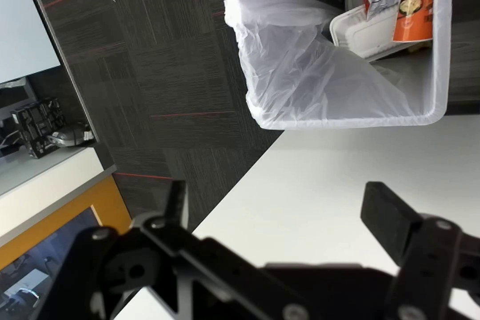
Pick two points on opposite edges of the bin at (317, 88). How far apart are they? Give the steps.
True span ≈ 38.5 cm
Edge pixels: (241, 64), (449, 64)
Span in pixels = 449 − 241 = 208 px
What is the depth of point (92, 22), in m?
2.029
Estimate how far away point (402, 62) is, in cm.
86.9
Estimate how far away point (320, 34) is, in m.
0.935
